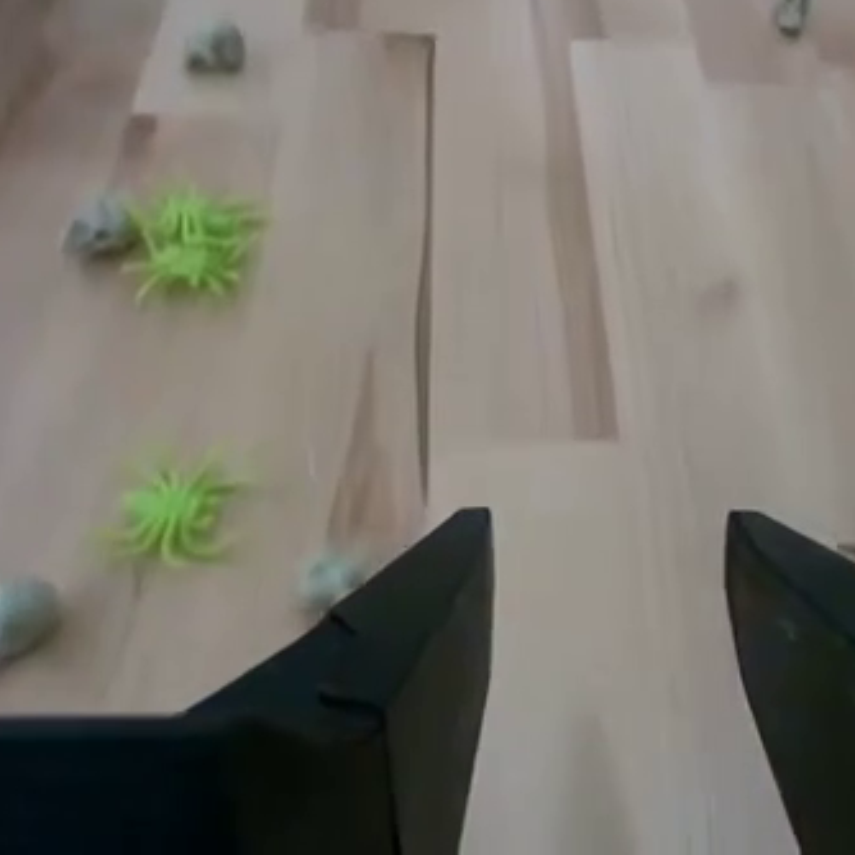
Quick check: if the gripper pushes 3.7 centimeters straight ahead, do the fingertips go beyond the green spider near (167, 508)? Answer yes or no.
no
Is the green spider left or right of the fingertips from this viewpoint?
left
